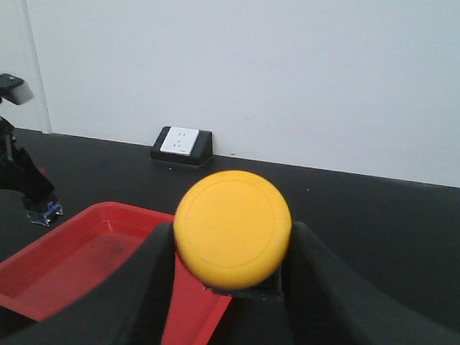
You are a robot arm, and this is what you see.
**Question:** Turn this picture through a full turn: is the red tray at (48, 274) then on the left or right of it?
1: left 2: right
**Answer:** 1

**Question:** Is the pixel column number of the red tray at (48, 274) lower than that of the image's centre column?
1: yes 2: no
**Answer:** 1

